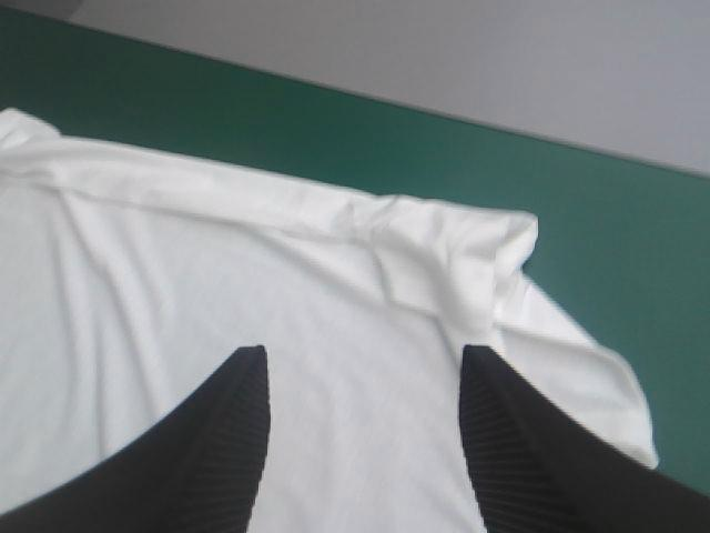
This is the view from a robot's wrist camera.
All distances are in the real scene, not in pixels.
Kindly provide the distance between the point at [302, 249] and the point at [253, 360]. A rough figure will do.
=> 36 cm
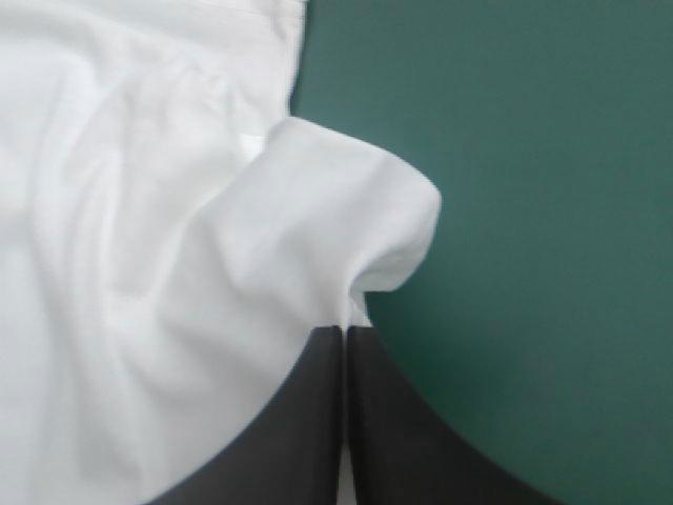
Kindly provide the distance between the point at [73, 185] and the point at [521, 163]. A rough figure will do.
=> 18 cm
